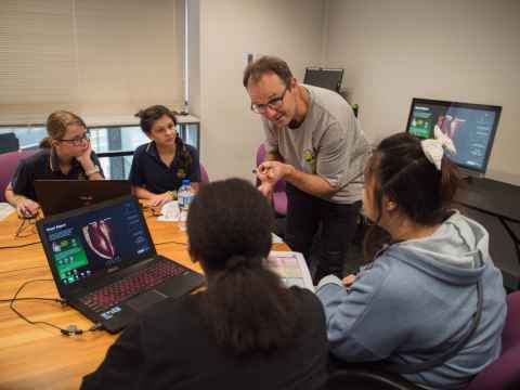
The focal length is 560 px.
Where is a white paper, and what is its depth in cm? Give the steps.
Position in the image: (290, 269)
Edge pixels: (269, 254), (313, 285)
Apparent span = sqrt((313 - 269)^2 + (285 - 254)^2) = 54 px
Physical span: about 16.5 cm
Depth = focal length * physical span / apparent span = 560 * 16.5 / 54 = 171.1 cm
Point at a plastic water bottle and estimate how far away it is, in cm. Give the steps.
Position in the image: (184, 202)
Edge pixels: (182, 230), (186, 179)
Apparent span = sqrt((186 - 182)^2 + (230 - 179)^2) = 51 px
Physical span: about 19.9 cm
Depth = focal length * physical span / apparent span = 560 * 19.9 / 51 = 218.5 cm
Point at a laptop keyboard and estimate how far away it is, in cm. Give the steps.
Position in the image: (131, 285)
Edge pixels: (86, 304), (181, 267)
Apparent span = sqrt((181 - 86)^2 + (304 - 267)^2) = 102 px
Physical span: about 29.1 cm
Depth = focal length * physical span / apparent span = 560 * 29.1 / 102 = 159.8 cm
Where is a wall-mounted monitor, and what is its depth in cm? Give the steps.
Position in the image: (458, 129)
Edge pixels: (412, 105), (492, 145)
Apparent span = sqrt((492 - 412)^2 + (145 - 105)^2) = 89 px
Physical span: about 42.6 cm
Depth = focal length * physical span / apparent span = 560 * 42.6 / 89 = 268.0 cm
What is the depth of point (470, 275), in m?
1.356
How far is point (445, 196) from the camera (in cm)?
145.7
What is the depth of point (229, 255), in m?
1.130
